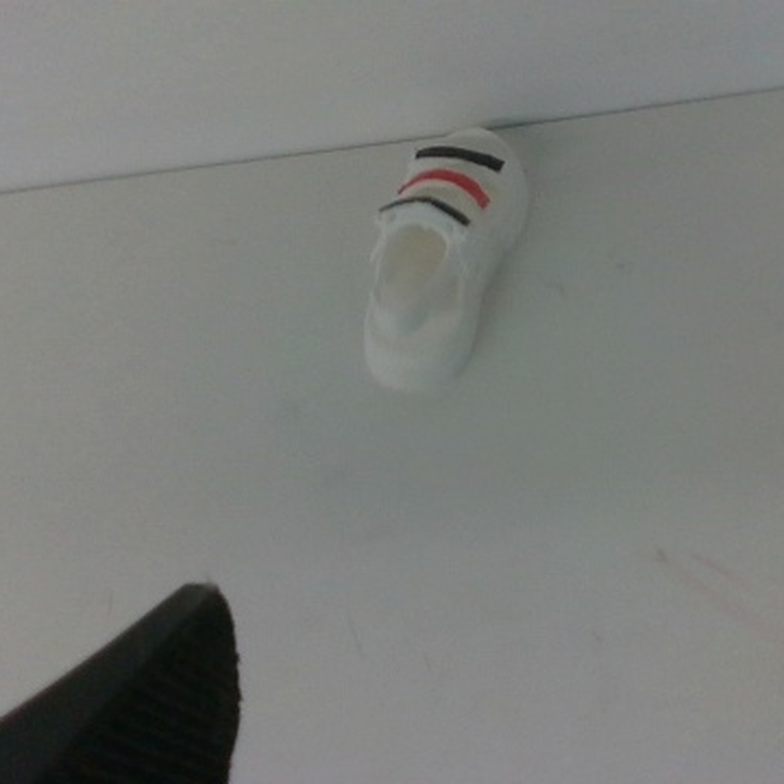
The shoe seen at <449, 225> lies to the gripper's left.
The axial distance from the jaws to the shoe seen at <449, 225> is 30.2 centimeters.
